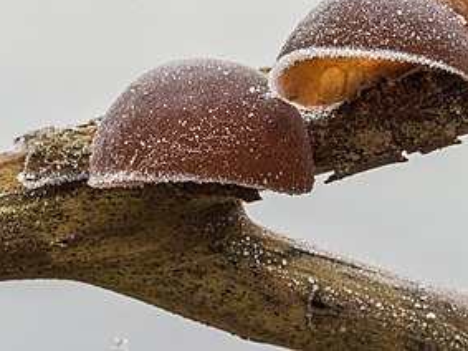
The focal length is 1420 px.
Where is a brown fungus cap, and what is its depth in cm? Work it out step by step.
Location: (202, 131)
Edges: (98, 128), (306, 136)
Apparent size = √((306 - 98)² + (136 - 128)²) = 208 px
Physical size ≈ 3.8 cm
Depth = focal length × physical size / apparent size = 1420 × 3.8 / 208 = 25.9 cm
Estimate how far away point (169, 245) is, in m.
0.30
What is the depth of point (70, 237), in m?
0.30
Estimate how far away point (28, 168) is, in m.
0.30
